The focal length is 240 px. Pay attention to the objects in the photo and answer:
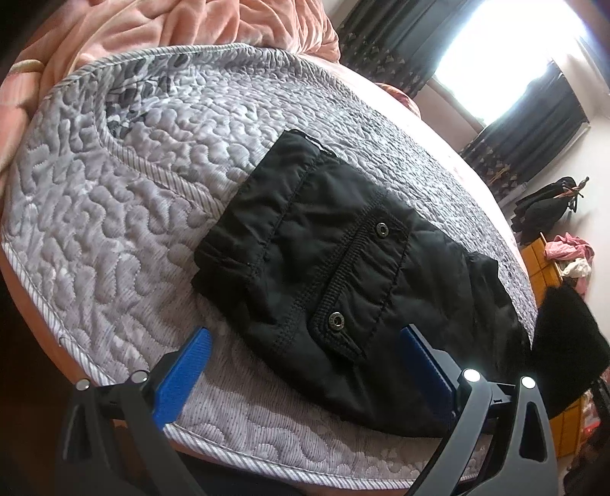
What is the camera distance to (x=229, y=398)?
0.380 feet

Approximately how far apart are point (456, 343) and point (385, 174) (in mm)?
259

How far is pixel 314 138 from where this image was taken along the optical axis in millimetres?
278

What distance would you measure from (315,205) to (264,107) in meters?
0.216

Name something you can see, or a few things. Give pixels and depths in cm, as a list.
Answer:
- grey quilted cover [114, 229]: 12.9 cm

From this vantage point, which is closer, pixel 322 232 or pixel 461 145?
pixel 322 232

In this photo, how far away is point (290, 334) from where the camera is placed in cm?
12.8

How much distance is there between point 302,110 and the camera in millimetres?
317

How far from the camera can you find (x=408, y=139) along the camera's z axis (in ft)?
1.785

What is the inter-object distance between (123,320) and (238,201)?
0.106 metres

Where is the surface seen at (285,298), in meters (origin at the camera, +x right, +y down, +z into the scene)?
(-0.011, 0.023, 0.140)

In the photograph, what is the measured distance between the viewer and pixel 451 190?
1.643 ft

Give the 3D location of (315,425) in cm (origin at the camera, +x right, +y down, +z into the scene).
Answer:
(0.7, 11.2, 13.0)

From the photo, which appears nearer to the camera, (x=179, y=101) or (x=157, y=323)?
(x=157, y=323)

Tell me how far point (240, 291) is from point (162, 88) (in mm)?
281

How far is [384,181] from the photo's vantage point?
315 mm

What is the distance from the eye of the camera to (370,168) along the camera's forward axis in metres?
0.313

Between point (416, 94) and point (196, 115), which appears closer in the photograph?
point (196, 115)
